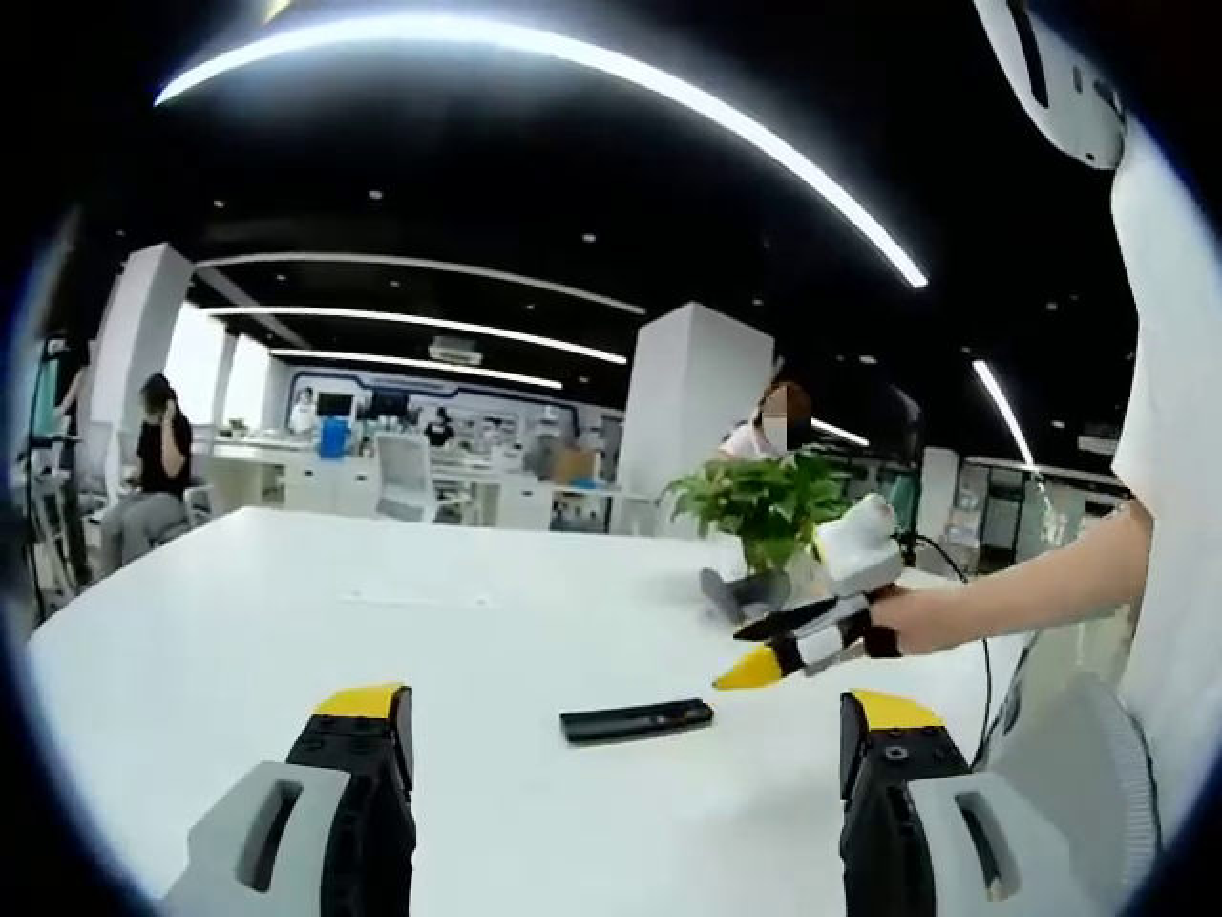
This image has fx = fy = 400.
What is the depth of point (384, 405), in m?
4.451
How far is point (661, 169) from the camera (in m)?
1.598
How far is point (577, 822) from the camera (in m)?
0.210
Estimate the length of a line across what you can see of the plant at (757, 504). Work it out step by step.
Physical size: about 21.0 cm
Edge pixels: (753, 461), (763, 569)
Size in pixels = sqrt((763 - 753)^2 + (569 - 461)^2) = 108 px
